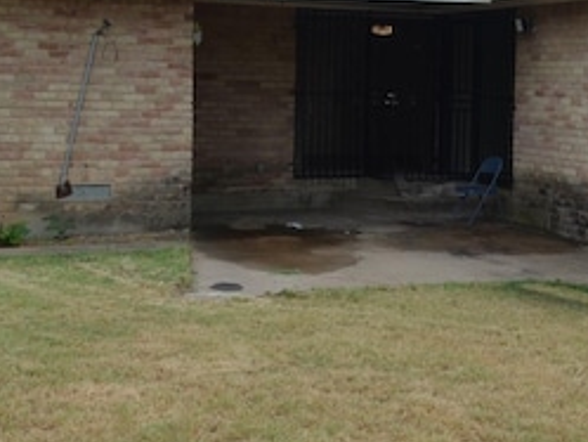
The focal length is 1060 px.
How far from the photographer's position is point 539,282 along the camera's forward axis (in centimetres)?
904

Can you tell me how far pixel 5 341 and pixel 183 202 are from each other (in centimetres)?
466

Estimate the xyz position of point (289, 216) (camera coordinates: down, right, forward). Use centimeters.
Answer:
(-7, -5, 1322)

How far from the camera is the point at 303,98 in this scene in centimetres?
1436

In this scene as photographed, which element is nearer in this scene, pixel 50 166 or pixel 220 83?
pixel 50 166

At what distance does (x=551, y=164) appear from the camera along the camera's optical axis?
11895 millimetres

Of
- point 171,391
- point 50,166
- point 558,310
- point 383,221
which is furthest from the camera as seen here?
point 383,221

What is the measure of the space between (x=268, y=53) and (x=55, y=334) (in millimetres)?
7788

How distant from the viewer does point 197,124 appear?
45.2 feet

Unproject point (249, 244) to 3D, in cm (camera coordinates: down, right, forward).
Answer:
(23, -44, 1096)

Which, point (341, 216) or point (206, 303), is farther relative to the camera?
point (341, 216)

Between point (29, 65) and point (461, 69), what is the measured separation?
616 centimetres

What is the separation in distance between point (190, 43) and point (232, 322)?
14.8ft

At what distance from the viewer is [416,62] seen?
15.0 metres

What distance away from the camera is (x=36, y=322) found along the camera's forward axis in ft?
23.7

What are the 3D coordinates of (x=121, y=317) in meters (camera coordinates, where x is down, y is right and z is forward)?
(0.64, -1.15, 7.42)

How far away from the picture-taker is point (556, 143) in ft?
38.6

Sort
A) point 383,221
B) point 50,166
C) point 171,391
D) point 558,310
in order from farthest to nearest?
point 383,221
point 50,166
point 558,310
point 171,391

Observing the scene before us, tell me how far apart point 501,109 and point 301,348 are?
750 centimetres

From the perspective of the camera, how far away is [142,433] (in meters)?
4.99

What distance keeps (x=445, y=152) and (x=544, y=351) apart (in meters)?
8.44

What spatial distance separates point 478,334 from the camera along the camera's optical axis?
22.9 ft

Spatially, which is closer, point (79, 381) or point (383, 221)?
point (79, 381)
